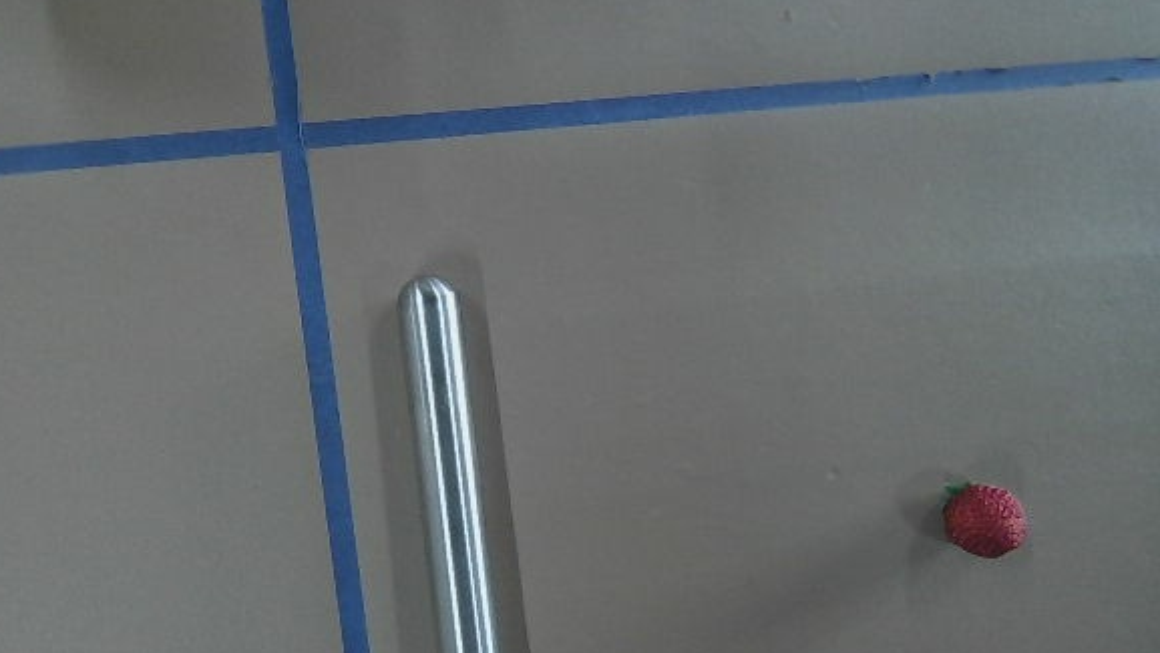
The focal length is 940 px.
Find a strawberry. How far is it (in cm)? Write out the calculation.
Location: (986, 521)
Endpoints: (978, 555), (992, 486)
Size in pixels = sqrt((992 - 978)^2 + (555 - 486)^2) = 70 px
Real size: about 2.9 cm
Distance = focal length * real size / size in pixels = 940 * 2.9 / 70 = 38.9 cm
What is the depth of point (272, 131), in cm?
35.6
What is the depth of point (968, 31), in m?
0.398
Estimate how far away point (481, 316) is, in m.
0.371
